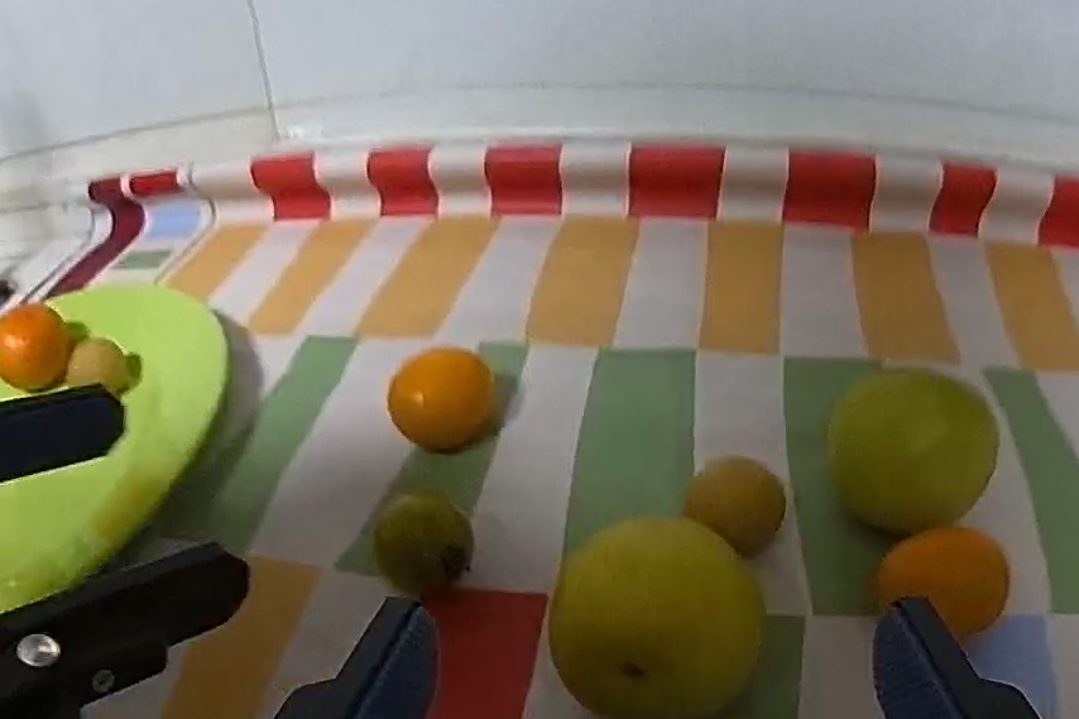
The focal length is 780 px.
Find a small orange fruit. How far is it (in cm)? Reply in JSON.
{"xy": [945, 579], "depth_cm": 18.2}
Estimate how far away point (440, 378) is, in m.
0.24
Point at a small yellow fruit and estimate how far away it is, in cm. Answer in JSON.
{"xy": [737, 503], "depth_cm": 21.1}
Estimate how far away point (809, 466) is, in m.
0.25
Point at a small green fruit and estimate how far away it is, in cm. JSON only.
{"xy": [421, 541], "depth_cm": 20.0}
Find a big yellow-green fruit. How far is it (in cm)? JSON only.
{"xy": [655, 619], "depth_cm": 15.8}
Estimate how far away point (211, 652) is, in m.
0.19
